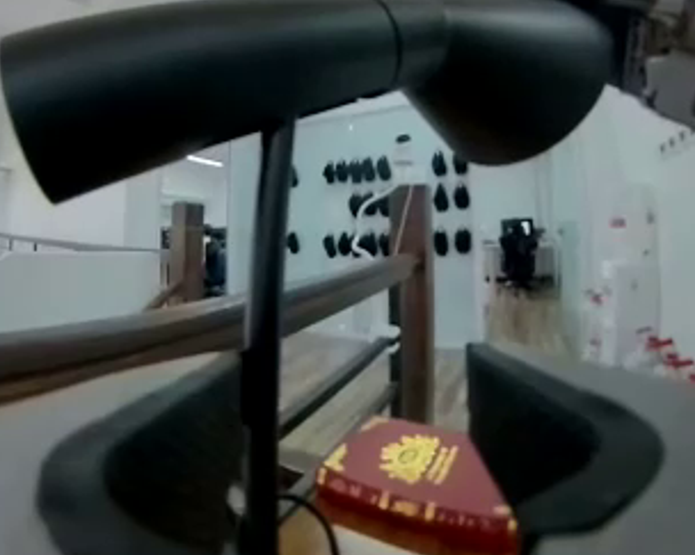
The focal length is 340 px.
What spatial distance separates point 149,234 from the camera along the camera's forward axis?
2965mm

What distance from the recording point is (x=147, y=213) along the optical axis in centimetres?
293.4

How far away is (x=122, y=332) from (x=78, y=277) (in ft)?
5.556

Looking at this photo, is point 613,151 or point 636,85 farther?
point 613,151

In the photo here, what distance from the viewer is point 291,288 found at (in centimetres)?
63.9

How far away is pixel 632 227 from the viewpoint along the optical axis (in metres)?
2.034

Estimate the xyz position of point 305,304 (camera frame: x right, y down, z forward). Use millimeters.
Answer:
(-76, 51, 639)

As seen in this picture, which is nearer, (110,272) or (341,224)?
(110,272)

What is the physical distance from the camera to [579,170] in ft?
8.803

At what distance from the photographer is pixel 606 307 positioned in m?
2.251

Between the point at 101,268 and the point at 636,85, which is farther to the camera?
the point at 101,268

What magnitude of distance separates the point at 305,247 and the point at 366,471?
3.679 m

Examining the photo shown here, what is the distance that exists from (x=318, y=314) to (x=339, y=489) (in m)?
0.315

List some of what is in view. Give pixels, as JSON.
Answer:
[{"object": "lamp stem", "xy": [261, 288]}]

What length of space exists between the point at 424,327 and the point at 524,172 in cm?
391.6

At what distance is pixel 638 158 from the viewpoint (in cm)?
202.1

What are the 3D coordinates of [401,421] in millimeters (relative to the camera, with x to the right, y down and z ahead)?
(97, 270, 646)

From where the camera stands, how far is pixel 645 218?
1.972m
